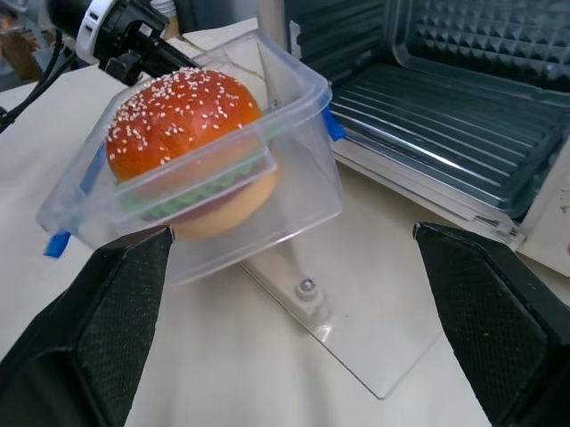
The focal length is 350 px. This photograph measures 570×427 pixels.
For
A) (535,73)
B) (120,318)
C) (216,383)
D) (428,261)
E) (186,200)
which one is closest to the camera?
(120,318)

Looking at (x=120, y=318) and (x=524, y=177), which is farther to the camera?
(x=524, y=177)

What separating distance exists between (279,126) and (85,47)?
19.7cm

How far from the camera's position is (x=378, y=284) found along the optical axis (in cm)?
23.9

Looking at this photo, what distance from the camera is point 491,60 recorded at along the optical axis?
370 millimetres

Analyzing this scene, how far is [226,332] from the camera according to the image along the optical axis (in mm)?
228

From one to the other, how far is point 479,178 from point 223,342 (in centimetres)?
21.8

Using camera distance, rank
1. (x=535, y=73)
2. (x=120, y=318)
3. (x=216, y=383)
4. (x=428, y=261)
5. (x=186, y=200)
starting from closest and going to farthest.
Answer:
(x=120, y=318), (x=428, y=261), (x=186, y=200), (x=216, y=383), (x=535, y=73)

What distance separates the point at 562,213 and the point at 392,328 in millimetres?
118

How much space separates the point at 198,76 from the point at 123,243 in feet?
0.457

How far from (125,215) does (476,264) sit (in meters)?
0.137

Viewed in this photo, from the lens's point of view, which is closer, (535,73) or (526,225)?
(526,225)

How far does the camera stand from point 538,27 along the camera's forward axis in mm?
329

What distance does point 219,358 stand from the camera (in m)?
0.216

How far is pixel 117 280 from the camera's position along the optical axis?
68 millimetres

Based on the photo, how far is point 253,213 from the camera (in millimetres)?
197

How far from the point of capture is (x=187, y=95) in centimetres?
17.9

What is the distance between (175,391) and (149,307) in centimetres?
15.1

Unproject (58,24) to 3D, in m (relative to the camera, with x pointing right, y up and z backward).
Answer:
(-0.163, 0.137, -0.257)

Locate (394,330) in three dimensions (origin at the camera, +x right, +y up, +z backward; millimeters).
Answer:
(71, -74, -215)

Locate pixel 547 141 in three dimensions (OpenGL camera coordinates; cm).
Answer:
(21.5, 5.5, -28.0)

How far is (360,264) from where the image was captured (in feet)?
0.826

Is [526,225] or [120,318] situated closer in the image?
[120,318]
